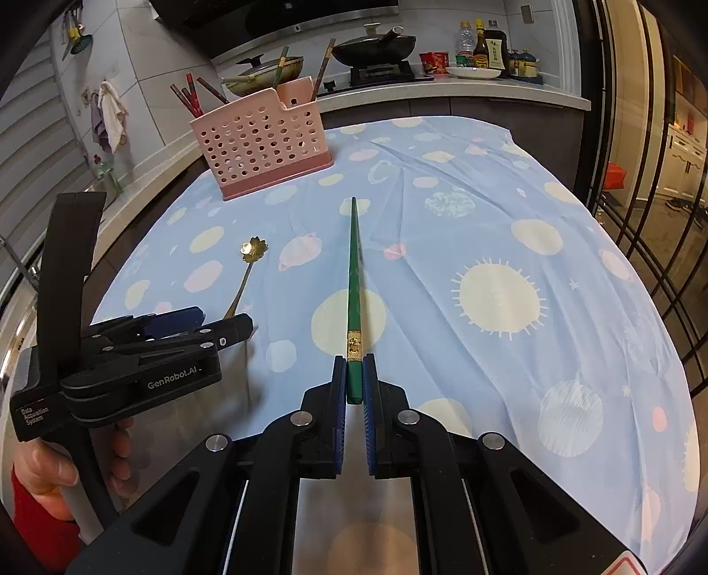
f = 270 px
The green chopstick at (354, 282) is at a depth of 17.3 cm.
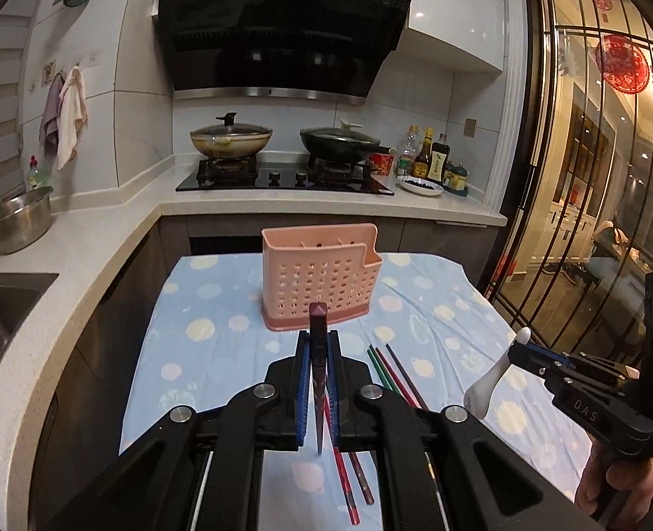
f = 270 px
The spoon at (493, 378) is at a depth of 19.0 cm.
